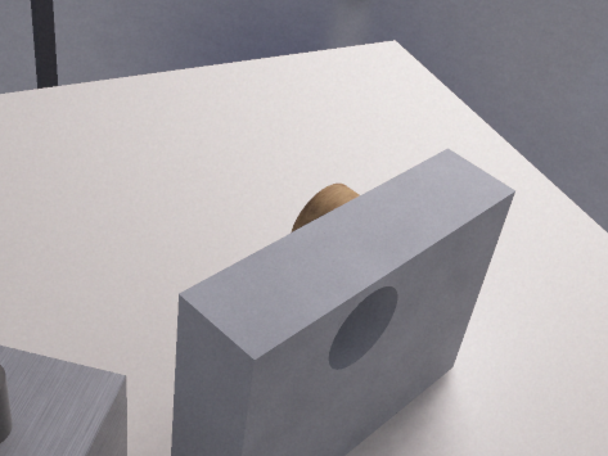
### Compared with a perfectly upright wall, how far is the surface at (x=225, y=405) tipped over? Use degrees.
0

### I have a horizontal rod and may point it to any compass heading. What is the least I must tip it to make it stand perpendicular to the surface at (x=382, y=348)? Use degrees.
0

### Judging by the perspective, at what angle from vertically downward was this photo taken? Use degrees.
50

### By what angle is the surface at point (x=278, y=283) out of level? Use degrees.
0

